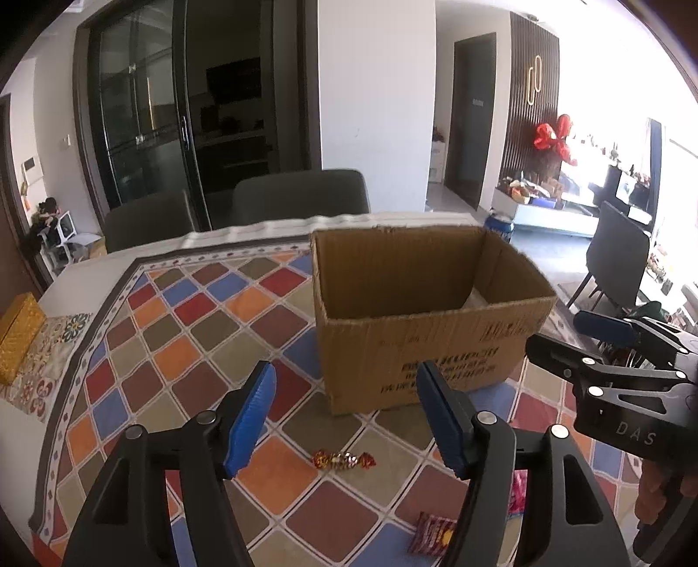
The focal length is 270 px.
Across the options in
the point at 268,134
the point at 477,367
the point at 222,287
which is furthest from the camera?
the point at 268,134

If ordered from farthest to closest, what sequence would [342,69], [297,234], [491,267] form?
[342,69]
[297,234]
[491,267]

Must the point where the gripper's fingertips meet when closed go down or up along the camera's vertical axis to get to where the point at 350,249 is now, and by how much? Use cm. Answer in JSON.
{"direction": "up", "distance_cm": 8.9}

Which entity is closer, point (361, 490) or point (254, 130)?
point (361, 490)

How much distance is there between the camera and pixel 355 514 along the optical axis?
7.63 inches

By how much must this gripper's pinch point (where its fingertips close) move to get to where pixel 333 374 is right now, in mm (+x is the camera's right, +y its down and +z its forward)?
(-10, 30, 85)

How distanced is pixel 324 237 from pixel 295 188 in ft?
1.476

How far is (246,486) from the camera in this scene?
0.210 metres

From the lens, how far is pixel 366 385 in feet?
0.766

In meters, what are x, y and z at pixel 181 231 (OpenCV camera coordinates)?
(-0.517, -0.204, 0.712)

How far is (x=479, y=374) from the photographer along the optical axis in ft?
0.853

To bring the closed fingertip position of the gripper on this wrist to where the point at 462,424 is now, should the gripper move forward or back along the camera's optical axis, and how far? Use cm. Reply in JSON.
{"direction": "back", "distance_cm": 5.9}

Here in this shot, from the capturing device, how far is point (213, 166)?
2.766 m

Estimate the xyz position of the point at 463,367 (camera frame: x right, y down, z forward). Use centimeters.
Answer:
(11.6, 7.0, 24.1)

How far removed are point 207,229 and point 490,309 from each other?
166.3 centimetres

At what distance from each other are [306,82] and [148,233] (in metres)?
0.979

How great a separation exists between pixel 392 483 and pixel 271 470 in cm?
12.4

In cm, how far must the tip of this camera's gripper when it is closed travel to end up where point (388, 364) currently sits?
9.5

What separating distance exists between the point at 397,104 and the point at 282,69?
0.652m

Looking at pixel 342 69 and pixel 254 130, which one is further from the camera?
pixel 254 130

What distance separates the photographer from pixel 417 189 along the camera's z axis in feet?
4.657

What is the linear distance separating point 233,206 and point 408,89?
1077mm

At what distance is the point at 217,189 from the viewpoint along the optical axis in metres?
2.970

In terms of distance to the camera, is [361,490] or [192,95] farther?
[192,95]

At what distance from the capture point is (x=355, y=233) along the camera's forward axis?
0.292 metres

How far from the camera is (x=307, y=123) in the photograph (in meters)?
1.110

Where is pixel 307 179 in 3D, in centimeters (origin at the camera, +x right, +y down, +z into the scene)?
(-10.1, -31.4, 66.3)
